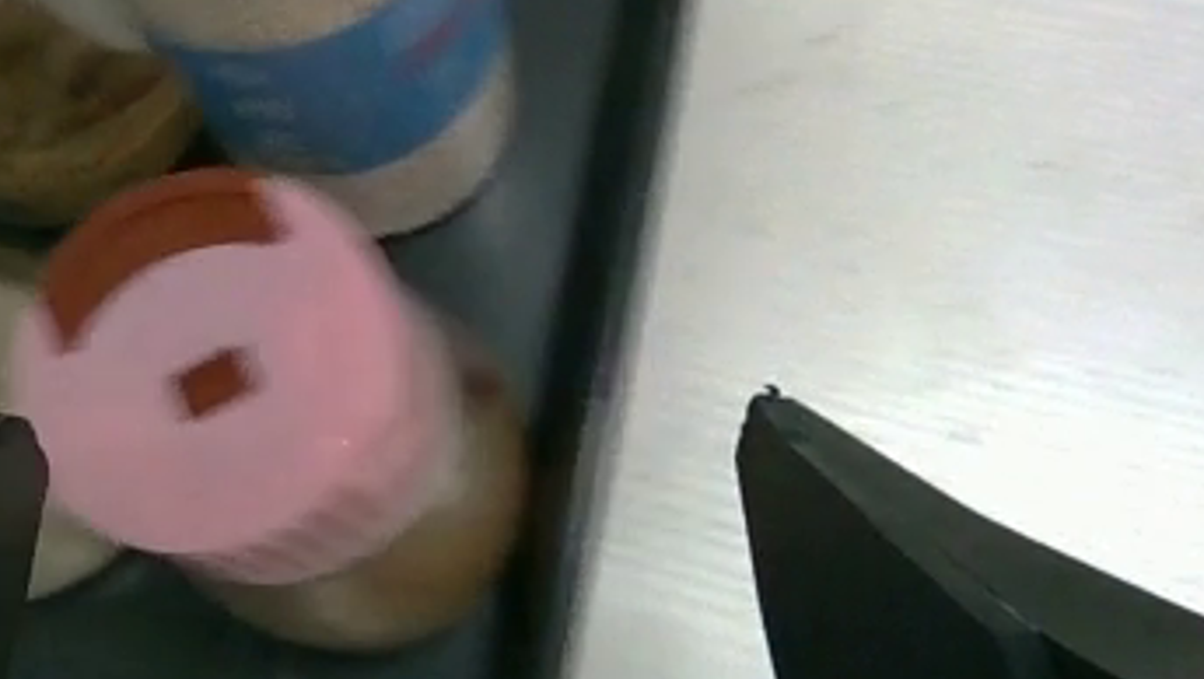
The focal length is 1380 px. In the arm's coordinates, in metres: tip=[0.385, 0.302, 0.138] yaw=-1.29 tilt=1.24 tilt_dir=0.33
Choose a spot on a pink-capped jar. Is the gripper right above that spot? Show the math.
Pink-capped jar: at (239, 390)
Going straight down, the gripper lands at: (402, 458)
Error right in the picture ≈ -0.018 m
Error up in the picture ≈ 0.007 m
Picture right, in the arm's axes = (cos(yaw), sin(yaw)) = (cos(-1.29), sin(-1.29)) = (0.277, -0.961)
Picture up, in the arm's axes = (-sin(yaw), cos(yaw)) = (0.961, 0.277)
Move = error right · picture right + error up · picture up = -0.018 · (0.277, -0.961) + 0.007 · (0.961, 0.277) = (0.002, 0.019) m
Target = tip + move = (0.385, 0.302) + (0.002, 0.019) = (0.387, 0.321) m
Length of the move = √(0.002² + 0.019²) = 0.019 m
Lined up (within 0.02 m)? 0.019 < 0.02, so yes
